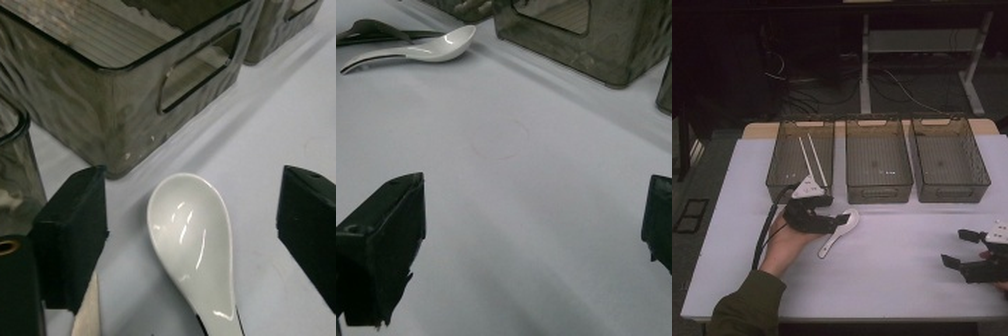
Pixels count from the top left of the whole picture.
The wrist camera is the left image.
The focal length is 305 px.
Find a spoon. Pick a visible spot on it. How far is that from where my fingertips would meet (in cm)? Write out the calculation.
Where the fingertips would meet: pixel (192, 188), depth ≈ 11.4 cm
Spoon: pixel (192, 242), depth ≈ 16.1 cm
Ahead = object depth − fingertip depth = 16.1 − 11.4 = 4.7 cm
Right of the fingertips ≈ 0.4 cm
Down from the fingertips ≈ 3.2 cm
Straight-line distance = √(ahead² + right² + down²) = √(4.7² + 0.4² + 3.2²) = 5.7 cm
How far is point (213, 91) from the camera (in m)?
0.22
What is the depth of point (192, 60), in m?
0.26
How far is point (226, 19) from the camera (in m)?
0.17
